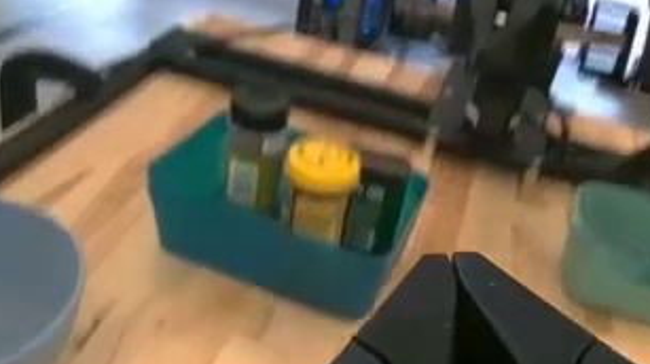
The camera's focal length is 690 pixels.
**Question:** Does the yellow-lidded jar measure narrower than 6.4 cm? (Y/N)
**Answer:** Y

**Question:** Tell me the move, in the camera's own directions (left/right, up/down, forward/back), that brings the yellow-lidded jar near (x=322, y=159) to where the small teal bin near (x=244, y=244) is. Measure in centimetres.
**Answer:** Left: 5.7 cm; down: 5.8 cm; forward: 2.4 cm

